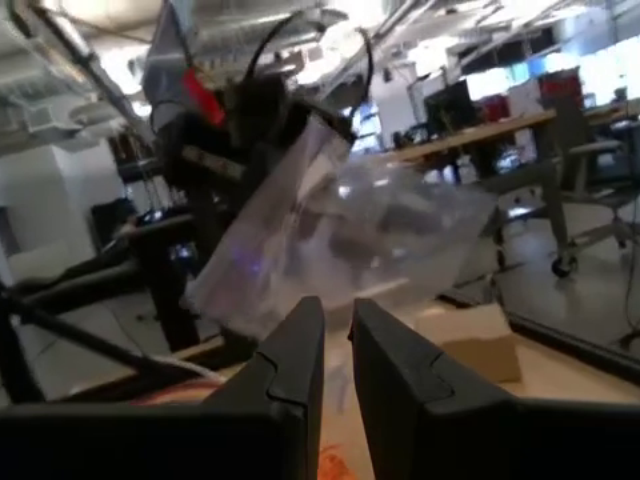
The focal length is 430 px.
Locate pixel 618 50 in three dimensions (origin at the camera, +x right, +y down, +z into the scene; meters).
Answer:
(3.280, -2.101, 5.000)

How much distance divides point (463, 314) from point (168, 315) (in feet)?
2.535

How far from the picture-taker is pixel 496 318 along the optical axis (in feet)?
1.726

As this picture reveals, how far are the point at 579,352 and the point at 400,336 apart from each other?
50.2 centimetres

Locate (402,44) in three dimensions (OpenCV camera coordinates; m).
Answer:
(0.993, -2.395, 5.386)

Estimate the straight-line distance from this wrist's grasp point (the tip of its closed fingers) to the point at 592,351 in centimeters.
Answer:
47.9

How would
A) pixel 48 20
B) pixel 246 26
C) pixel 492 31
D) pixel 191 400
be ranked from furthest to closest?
pixel 492 31
pixel 246 26
pixel 48 20
pixel 191 400

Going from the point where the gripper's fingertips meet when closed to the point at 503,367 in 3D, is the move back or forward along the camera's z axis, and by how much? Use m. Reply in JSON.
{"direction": "forward", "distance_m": 0.374}

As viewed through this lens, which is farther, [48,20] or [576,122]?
[48,20]

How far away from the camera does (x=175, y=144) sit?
327mm

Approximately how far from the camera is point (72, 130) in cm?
496.9

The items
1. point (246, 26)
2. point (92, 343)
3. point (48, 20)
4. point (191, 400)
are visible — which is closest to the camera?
point (191, 400)

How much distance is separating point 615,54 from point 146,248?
5789mm

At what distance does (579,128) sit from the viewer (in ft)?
9.668

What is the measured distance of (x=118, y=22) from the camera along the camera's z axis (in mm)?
3795

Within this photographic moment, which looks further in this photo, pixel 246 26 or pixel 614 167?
pixel 246 26

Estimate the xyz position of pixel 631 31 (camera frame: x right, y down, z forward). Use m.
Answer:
(3.392, -2.284, 4.963)

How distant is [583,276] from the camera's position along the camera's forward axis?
283.1cm

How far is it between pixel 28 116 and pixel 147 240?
16.268 ft

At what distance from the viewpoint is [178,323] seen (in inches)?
42.59

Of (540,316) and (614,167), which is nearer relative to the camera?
(540,316)

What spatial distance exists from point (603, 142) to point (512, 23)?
126.01 inches

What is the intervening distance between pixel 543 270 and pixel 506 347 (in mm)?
2969

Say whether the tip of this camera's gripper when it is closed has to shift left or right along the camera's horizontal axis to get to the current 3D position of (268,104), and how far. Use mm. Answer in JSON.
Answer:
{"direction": "left", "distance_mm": 51}

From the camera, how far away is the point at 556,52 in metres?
5.230

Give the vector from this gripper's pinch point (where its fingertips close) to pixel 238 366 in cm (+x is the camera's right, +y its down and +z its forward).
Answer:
(-14.5, 19.8, 62.6)

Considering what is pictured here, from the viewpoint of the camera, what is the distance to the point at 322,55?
208.41 inches
